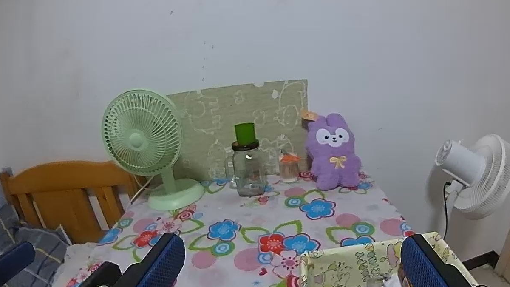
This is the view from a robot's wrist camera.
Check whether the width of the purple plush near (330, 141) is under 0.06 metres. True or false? False.
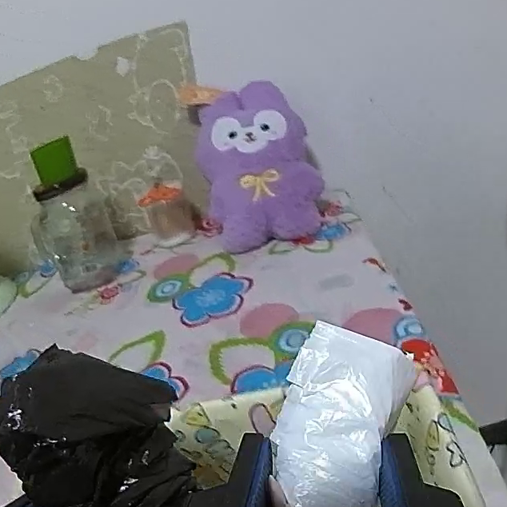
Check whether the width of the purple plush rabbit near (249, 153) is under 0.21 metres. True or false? True.
